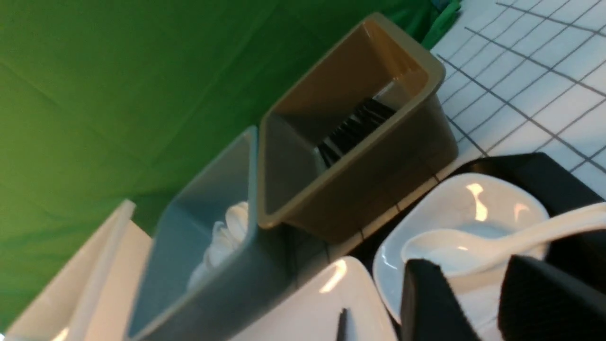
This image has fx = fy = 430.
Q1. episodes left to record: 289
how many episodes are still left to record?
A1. There are 289 episodes left to record.

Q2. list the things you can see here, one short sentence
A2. I can see a white spoon, a white dish, a brown bin with black items, a grey-blue bin with white items, green fabric, a white grid surface and dark gripper fingers.

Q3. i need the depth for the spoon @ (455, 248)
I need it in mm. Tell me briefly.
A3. 344 millimetres, roughly.

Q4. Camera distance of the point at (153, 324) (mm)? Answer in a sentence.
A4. I'd estimate 487 millimetres.

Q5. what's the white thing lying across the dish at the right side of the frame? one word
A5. Spoon

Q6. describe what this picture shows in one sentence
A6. A tilted close-up from a gripper camera shows a white spoon resting on a white dish, with a brown bin and a grey-blue bin beside it and green fabric behind.

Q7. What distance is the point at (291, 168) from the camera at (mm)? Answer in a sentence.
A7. The point at (291, 168) sits about 564 millimetres away.

